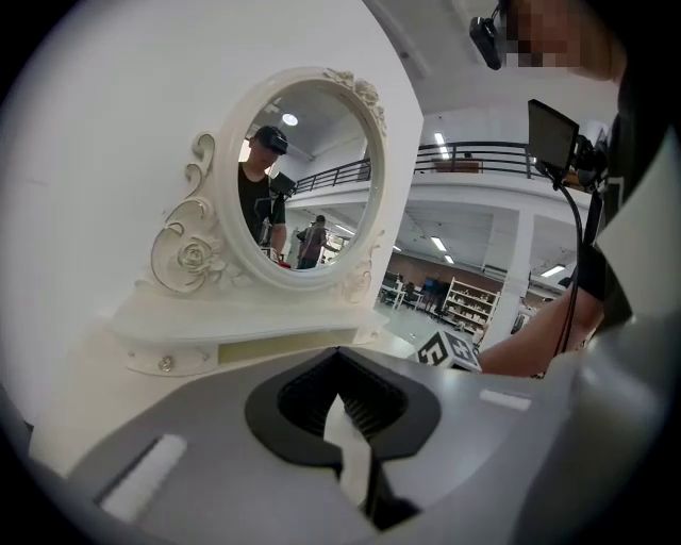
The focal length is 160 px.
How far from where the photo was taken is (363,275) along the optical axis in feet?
1.98

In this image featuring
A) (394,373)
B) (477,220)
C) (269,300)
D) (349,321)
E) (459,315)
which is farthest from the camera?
(459,315)

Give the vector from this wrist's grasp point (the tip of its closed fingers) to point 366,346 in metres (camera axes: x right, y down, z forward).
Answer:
(0.096, 0.215, 0.408)

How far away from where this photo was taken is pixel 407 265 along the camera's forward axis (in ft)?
16.98

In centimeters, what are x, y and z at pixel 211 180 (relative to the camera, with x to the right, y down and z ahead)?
(-23.2, -16.4, 23.3)

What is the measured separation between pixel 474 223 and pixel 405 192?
311.8 centimetres

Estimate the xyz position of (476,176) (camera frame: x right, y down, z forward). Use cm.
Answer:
(208.8, -138.4, 175.7)

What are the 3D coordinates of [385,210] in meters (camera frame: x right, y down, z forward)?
(0.191, -0.226, 0.589)

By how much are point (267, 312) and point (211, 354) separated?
16.0cm

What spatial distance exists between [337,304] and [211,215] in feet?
1.49

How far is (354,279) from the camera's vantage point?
22.78 inches

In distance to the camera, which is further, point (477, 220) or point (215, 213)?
point (477, 220)

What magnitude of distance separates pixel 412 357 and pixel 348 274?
354 mm

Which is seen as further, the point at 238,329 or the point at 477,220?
the point at 477,220

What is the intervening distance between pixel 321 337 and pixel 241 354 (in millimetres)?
252

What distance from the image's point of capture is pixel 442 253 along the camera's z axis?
15.556 ft

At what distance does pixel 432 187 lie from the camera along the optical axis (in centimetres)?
232.7

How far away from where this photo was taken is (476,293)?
469.1cm

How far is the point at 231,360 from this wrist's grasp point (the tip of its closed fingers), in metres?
0.31

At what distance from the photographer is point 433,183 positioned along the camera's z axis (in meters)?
2.27

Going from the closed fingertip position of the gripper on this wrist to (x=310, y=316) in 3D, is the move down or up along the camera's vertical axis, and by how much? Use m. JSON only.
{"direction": "down", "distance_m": 0.075}

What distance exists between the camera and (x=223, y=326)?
243mm

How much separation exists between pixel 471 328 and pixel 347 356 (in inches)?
273.89

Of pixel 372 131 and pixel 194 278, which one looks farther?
pixel 372 131

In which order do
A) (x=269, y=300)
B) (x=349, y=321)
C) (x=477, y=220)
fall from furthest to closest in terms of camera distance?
1. (x=477, y=220)
2. (x=349, y=321)
3. (x=269, y=300)

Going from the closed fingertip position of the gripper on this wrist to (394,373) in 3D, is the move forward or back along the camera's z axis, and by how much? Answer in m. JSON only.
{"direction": "back", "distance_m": 0.039}

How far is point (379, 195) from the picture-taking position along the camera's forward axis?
0.55 m
